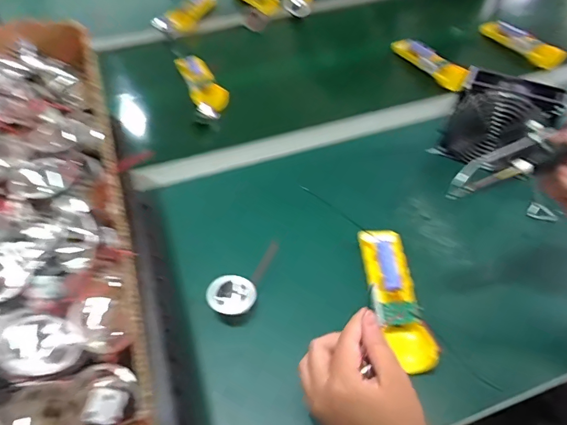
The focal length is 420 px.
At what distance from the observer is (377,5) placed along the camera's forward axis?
0.990 meters

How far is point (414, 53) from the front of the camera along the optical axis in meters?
0.771

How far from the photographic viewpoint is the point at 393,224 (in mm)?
532

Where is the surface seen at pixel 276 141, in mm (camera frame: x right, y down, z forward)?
(-12, -109, 642)

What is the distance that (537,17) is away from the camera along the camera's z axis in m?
1.061

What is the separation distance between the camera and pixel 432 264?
0.488 m

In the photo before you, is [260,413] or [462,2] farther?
[462,2]

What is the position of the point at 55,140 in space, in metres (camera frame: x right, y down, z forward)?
(-0.205, -0.065, 0.371)

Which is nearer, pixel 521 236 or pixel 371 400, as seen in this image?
pixel 371 400

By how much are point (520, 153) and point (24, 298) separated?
1.333 feet

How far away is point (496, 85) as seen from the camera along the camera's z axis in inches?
20.34

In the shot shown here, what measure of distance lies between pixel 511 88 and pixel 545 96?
3.9cm

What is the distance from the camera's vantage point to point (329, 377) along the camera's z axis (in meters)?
0.311

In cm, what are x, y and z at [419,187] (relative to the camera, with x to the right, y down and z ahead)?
(18.3, -3.4, 57.1)

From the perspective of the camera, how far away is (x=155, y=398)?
0.861 ft

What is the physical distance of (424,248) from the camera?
500 mm

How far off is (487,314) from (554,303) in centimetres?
7.4

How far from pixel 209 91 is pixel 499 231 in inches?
19.17

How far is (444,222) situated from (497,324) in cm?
13.3

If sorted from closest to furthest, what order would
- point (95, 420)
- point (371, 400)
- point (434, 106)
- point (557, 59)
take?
1. point (95, 420)
2. point (371, 400)
3. point (434, 106)
4. point (557, 59)

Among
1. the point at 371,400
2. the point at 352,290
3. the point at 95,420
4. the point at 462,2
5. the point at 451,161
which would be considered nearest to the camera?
the point at 95,420

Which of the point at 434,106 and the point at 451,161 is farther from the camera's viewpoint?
the point at 434,106
